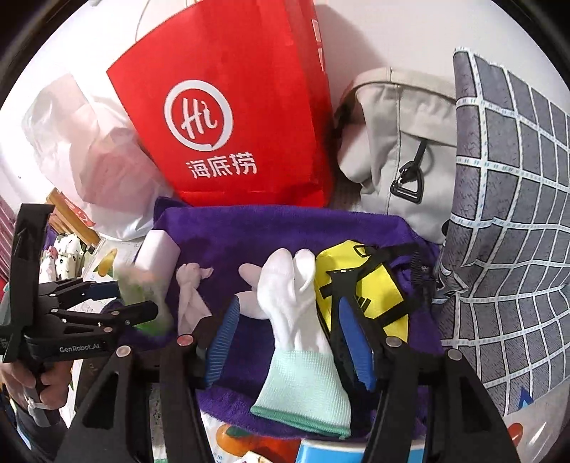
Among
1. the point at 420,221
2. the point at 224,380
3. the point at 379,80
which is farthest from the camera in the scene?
the point at 420,221

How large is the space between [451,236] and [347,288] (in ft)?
0.316

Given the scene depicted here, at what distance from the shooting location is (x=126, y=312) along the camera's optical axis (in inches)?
5.53

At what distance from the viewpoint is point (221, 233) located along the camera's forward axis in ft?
0.912

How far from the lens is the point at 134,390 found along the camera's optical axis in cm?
4.2

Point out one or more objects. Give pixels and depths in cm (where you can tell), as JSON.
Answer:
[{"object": "grey checked cushion", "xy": [509, 214]}, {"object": "pouch", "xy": [360, 281], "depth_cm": 17.7}, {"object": "glove", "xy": [299, 328], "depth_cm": 15.3}, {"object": "beige backpack", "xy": [395, 142], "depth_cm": 17.4}]

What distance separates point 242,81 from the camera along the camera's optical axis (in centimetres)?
14.7

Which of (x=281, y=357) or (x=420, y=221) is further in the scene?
(x=420, y=221)

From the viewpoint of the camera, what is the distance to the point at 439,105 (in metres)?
0.122

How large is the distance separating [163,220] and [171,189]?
0.196ft

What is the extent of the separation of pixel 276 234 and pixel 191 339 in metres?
0.197

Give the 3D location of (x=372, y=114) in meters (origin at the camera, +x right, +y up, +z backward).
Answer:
(0.073, 0.113, -0.162)

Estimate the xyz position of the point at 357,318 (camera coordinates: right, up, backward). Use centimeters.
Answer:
(3.0, -3.3, -8.8)

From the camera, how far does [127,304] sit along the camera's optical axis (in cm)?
17.8

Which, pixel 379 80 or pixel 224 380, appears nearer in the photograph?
pixel 379 80

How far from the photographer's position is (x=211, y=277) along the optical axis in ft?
0.806

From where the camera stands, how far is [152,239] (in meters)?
0.233

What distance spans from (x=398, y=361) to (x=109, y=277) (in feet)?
1.396
